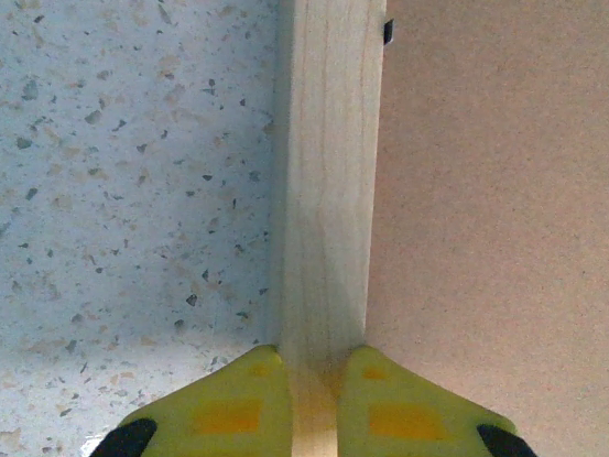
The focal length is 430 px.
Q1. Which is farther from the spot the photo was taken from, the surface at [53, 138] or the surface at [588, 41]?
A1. the surface at [588, 41]

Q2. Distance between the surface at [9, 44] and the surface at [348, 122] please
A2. about 3.0 inches

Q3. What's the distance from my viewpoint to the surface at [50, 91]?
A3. about 3.7 inches

